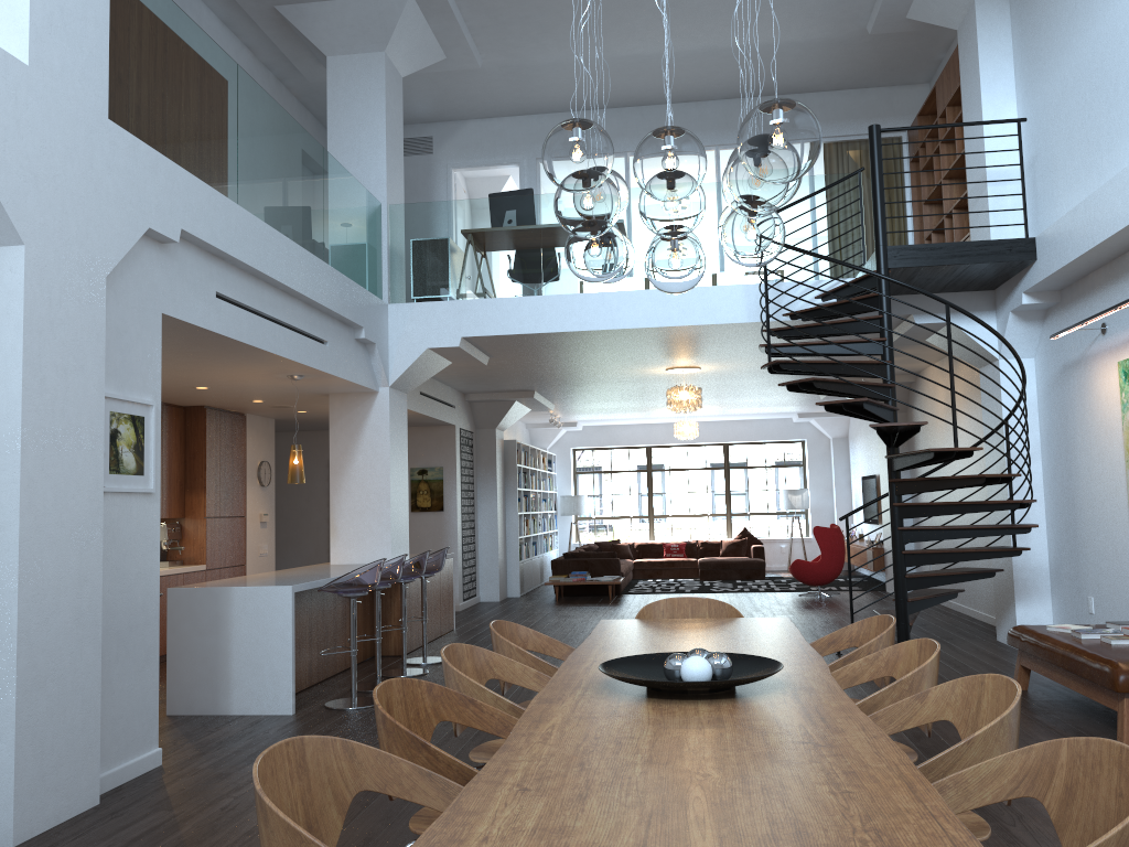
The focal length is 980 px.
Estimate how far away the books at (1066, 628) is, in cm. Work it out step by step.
Edges: (1046, 626), (1092, 630)
Real span ~ 29.6 cm
Span in the image = sqrt((1092 - 1046)**2 + (630 - 626)**2) = 46 px
Depth = focal length * real span / span in the image = 980 * 29.6 / 46 = 630.6 cm
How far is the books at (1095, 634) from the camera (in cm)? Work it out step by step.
Edges: (1072, 635), (1123, 633)
Real span ~ 31.4 cm
Span in the image = sqrt((1123 - 1072)**2 + (635 - 633)**2) = 51 px
Depth = focal length * real span / span in the image = 980 * 31.4 / 51 = 603.4 cm
